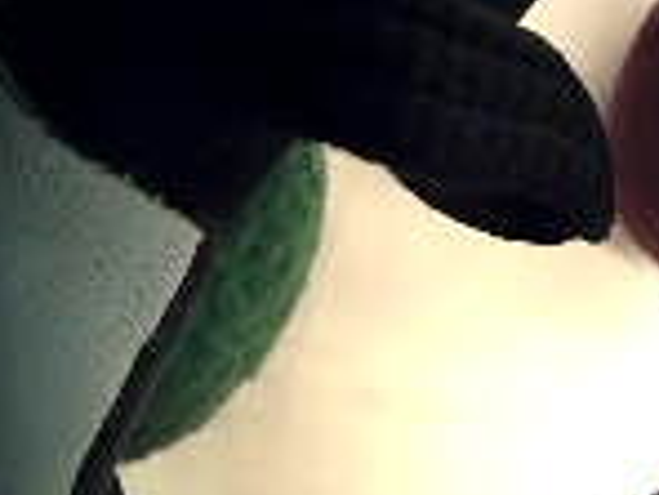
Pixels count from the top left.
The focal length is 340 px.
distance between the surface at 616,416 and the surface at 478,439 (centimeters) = 8.1
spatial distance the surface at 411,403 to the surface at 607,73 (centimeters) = 15.5
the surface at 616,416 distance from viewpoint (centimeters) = 11.6
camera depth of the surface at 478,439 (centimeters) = 12.6
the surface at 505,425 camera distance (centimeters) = 12.3
